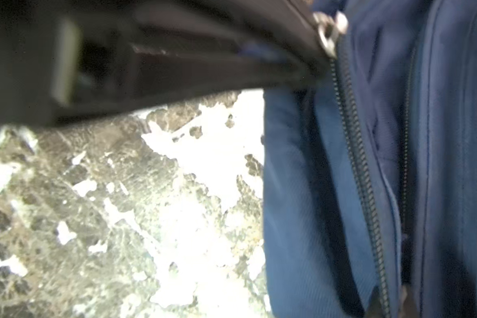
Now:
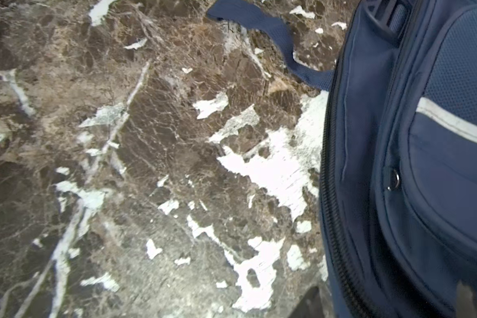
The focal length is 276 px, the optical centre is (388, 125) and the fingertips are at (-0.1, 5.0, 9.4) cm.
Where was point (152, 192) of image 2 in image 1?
[66, 170]
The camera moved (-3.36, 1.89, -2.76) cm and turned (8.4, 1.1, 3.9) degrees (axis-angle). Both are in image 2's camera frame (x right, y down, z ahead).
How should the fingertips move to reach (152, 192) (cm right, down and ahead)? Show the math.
In image 1: (66, 170)
Lens distortion: small
With the camera's turn undone = (66, 170) rotated by (-8.4, -1.1, -3.9) degrees = (44, 238)
Parallax in x = 44 - 152 = -108 px
Pixels from centre = 44 - 388 = -344 px
Depth = (focal length * move right - pixels from centre * move ahead) / parallax = (276 * (-3.36) - (-344) * (-2.76)) / (-108) = (-927.36 - 949.44) / (-108) = -1876.8 / (-108) = 17.4 cm
Right of the camera ~ -14.9 cm
Down from the camera ~ 4.0 cm
Offset = (right, down, depth) - fingertips = (-14.9, 4.0, 17.4) - (-0.1, 5.0, 9.4) = (-14.8, -1.0, 8.0) cm
Would the fingertips close on that exact spot? no
